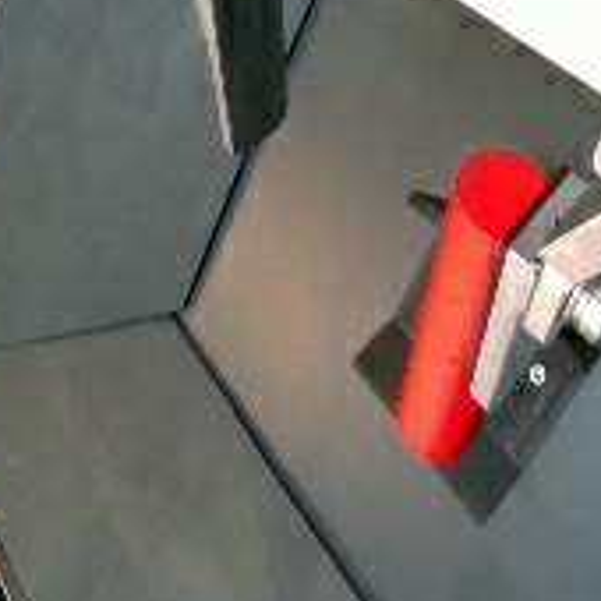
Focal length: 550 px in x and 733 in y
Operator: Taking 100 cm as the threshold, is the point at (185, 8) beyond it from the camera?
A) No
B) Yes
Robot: A)
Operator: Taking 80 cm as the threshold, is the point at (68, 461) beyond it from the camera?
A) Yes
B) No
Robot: B)
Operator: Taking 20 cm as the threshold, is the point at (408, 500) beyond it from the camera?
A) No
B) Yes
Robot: B)
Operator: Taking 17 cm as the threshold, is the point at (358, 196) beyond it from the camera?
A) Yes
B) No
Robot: A)
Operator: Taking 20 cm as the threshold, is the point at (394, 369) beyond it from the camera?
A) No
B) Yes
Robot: B)
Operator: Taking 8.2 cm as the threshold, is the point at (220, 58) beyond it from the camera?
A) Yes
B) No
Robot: A)
